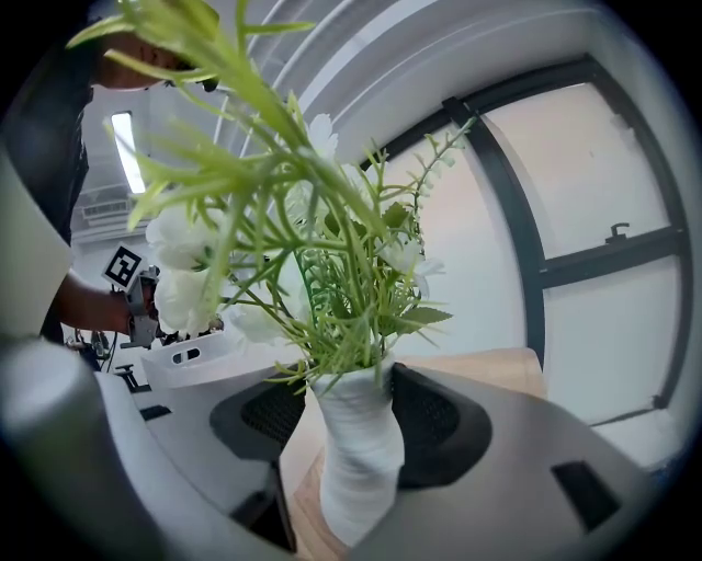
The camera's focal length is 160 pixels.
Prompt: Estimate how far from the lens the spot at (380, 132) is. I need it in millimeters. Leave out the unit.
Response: 682

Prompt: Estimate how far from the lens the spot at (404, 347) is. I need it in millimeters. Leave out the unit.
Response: 929

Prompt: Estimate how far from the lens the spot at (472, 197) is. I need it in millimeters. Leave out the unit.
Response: 597

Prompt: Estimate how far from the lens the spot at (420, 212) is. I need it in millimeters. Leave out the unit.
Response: 775

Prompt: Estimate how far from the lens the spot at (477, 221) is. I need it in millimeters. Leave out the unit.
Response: 600

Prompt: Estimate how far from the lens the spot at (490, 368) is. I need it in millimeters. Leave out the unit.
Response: 316

